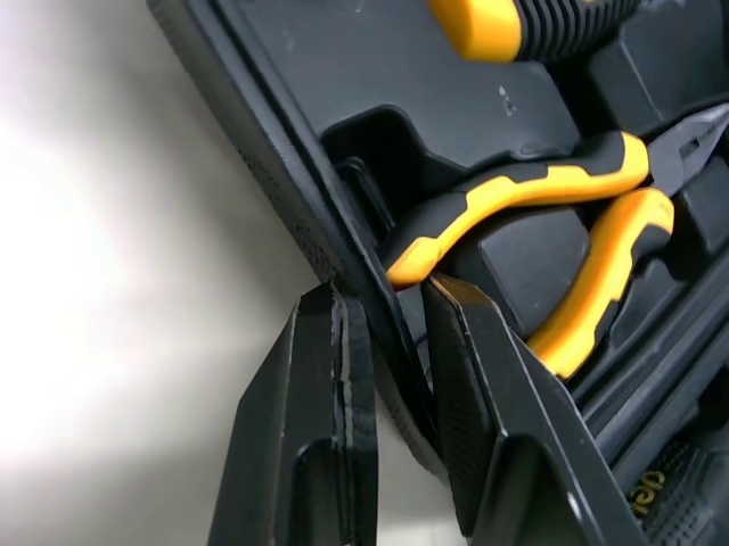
### For the log: distance between the pliers seen at (546, 187) and pixel (87, 200)? I need it in centimetres. No need to be exact.
Looks like 11 centimetres.

### Estimate depth: pixel (443, 25). I need it in centimetres. No need to be exact.
Around 11 centimetres.

### How far away from the viewer does pixel (517, 254) sit? I need it in centimetres. No need to be exact.
The depth is 11 centimetres.

### Which is farther out, pixel (581, 122) or the pliers seen at (546, 187)?
Probably pixel (581, 122).

### I'd like to know the distance between pixel (488, 56) and pixel (617, 168). I need it in centimetres. No need to be exact.
Roughly 5 centimetres.

### i need the depth for pixel (17, 25)
I need it in centimetres. No need to be exact.
The depth is 10 centimetres.

### closest to cam between pixel (87, 200) and pixel (617, 168)?
That would be pixel (87, 200).

### what depth is pixel (488, 56) at
I need it in centimetres. No need to be exact.
Pixel (488, 56) sits about 12 centimetres away.

